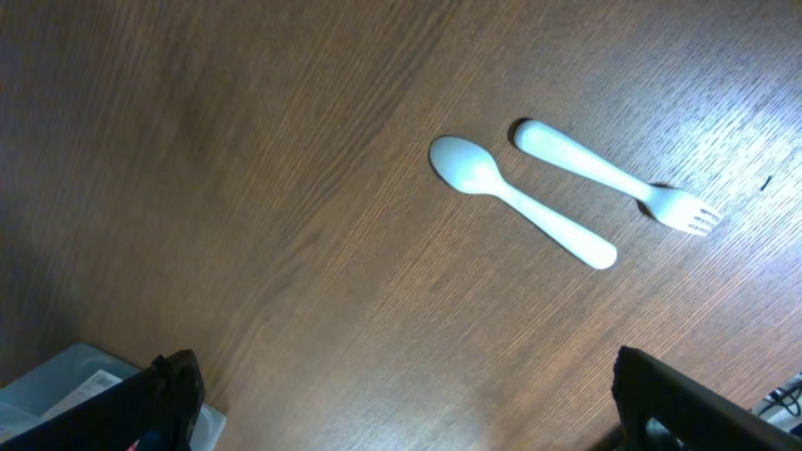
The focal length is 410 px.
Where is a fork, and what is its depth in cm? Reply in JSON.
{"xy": [681, 211], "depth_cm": 27.7}
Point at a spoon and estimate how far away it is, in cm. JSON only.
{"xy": [464, 163], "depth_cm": 28.2}
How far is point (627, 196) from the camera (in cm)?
28.8
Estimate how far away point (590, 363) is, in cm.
33.8
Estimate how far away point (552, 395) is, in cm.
35.3
